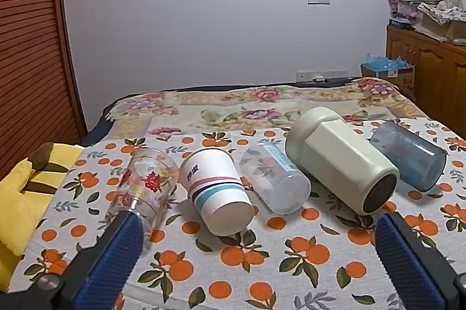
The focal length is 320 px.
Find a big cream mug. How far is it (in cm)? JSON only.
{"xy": [341, 165], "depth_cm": 34.0}
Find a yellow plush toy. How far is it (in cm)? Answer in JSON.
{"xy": [15, 199], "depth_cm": 45.1}
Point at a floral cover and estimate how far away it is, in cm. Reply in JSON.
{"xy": [263, 106], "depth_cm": 137.5}
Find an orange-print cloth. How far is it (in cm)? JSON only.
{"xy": [263, 302], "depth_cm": 24.7}
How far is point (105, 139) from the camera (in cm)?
106.6
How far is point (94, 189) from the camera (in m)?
0.392
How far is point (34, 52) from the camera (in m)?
0.895
